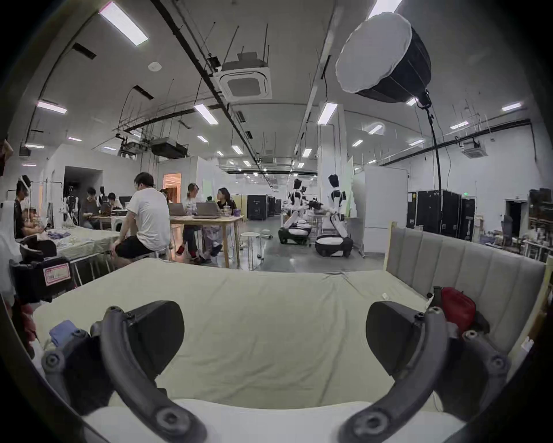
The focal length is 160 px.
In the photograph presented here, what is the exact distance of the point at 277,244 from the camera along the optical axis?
388.6 centimetres

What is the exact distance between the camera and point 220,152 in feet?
26.276

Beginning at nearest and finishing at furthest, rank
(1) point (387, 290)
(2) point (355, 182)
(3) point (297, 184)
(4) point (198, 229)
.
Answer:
(1) point (387, 290) < (4) point (198, 229) < (2) point (355, 182) < (3) point (297, 184)

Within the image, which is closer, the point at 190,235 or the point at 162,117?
the point at 190,235

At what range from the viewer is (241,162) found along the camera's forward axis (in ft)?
27.410

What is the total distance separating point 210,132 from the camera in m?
6.957

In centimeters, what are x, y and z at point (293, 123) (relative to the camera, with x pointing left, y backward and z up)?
(-78.7, -675.9, 457.1)

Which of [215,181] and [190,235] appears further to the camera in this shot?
[215,181]

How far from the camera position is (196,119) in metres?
5.970

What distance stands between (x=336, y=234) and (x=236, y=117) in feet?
21.618

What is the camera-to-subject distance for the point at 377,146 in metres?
6.767

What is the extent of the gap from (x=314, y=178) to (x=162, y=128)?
7924 mm

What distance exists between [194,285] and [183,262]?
76.14 inches

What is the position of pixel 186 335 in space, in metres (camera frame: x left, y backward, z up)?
(0.323, -0.439, -0.408)

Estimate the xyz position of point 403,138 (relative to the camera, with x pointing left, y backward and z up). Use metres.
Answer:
(-6.225, -5.746, 4.078)

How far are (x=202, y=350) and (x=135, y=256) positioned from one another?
1474mm

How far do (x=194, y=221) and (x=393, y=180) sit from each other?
3.481 metres

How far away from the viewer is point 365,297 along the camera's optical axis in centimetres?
73.3

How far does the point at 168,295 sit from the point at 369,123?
8.412 m

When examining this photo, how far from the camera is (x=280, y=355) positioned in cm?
40.6

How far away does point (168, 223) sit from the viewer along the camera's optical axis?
5.038 ft

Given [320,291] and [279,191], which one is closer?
[320,291]

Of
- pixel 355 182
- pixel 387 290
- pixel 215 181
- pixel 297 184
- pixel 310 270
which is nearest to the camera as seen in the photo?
pixel 387 290
